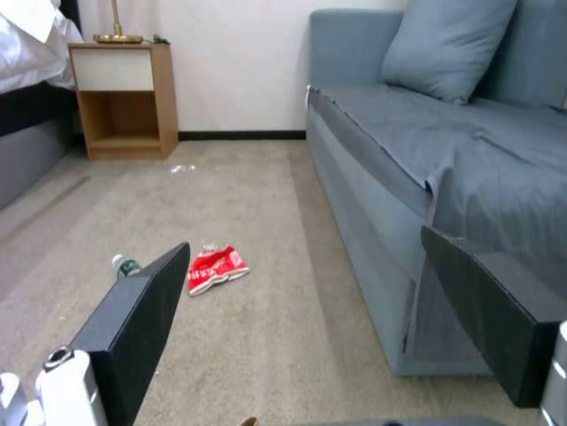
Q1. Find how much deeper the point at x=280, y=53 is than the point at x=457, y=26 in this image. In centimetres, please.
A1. 67.7 cm

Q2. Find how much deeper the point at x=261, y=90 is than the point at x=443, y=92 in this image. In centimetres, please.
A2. 72.6 cm

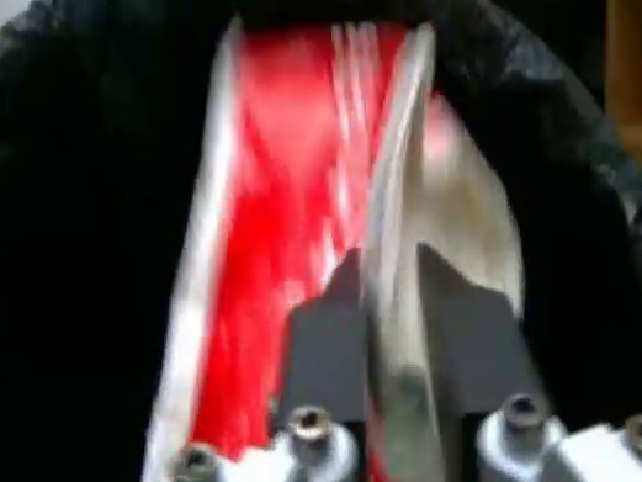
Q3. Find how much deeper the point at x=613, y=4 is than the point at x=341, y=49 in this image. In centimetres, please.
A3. 81.5 cm

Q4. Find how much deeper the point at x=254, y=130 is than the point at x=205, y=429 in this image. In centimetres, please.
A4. 4.2 cm

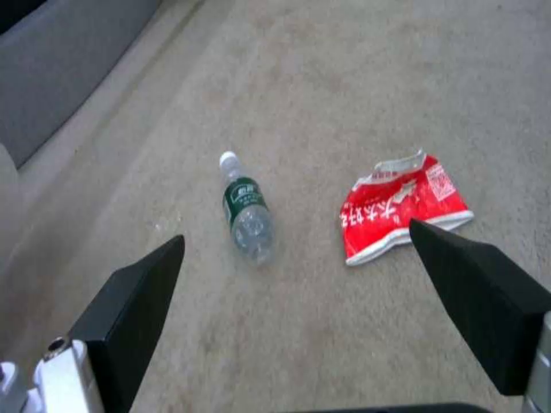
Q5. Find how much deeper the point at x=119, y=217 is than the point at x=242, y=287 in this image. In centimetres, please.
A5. 13.1 cm

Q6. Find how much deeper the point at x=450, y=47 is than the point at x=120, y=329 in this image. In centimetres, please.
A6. 47.7 cm

